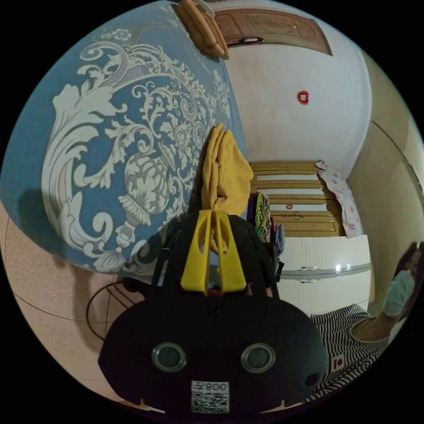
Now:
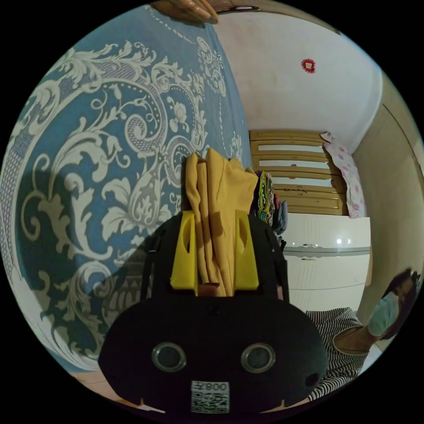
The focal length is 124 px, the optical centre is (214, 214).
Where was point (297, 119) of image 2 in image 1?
[292, 150]
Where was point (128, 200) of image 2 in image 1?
[175, 127]
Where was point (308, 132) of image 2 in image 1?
[303, 162]
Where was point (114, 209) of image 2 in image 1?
[169, 124]
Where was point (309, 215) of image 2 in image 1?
[306, 238]
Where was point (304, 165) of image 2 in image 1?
[300, 192]
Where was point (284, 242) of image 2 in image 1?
[282, 264]
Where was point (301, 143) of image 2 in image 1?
[296, 173]
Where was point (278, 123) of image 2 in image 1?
[276, 155]
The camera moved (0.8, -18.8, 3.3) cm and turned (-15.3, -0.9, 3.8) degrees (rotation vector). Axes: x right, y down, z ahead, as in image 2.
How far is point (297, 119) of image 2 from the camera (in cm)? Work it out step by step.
Match in image 1: (292, 150)
Lens distortion: too large to triangulate
Depth ≈ 194.4 cm
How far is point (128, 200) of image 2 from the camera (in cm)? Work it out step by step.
Match in image 1: (175, 127)
Lens distortion: too large to triangulate
Depth ≈ 11.2 cm
